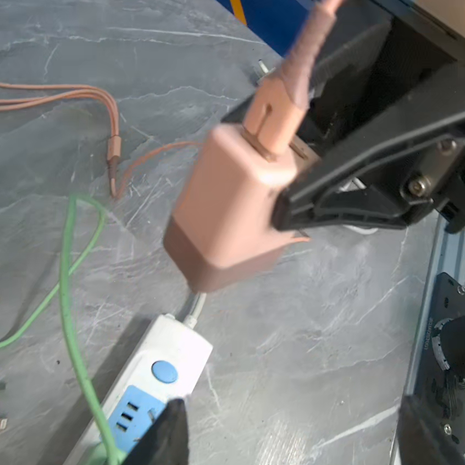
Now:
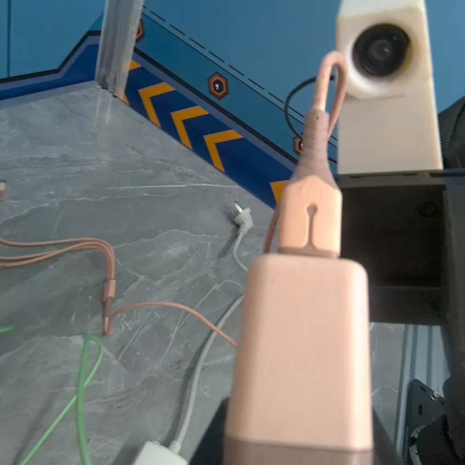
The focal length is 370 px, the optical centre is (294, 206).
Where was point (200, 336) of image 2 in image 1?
hidden
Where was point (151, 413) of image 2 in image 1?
[165, 285]
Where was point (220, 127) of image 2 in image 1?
out of view
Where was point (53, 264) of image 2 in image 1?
[45, 113]
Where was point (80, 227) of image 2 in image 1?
[76, 71]
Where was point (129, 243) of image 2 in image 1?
[136, 97]
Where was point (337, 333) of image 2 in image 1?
moved
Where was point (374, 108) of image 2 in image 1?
moved
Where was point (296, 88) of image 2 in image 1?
out of view
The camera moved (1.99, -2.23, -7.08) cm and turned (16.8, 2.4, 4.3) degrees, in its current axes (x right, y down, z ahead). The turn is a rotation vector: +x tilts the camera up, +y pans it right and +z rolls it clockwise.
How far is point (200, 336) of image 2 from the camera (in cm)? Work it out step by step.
Same point in image 1: hidden, so can't triangulate
Depth: about 44.6 cm
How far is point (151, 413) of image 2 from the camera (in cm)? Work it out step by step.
Same point in image 1: (165, 285)
Lens distortion: small, but non-square pixels can throw off triangulation
Depth: about 36.6 cm
